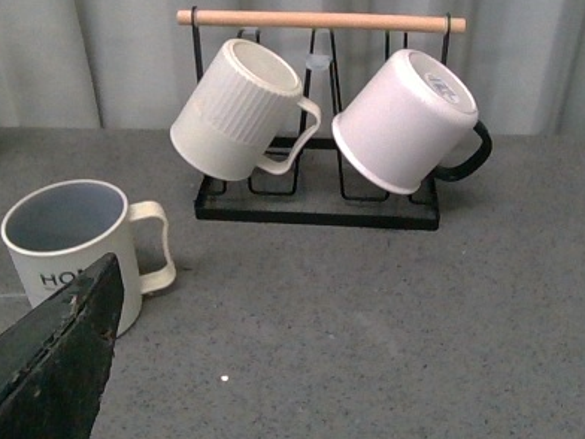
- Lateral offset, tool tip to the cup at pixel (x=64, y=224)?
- 0.190 m left
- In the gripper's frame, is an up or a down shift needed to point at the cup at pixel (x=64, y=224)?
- down
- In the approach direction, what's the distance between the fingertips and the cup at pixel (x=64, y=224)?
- 0.273 m
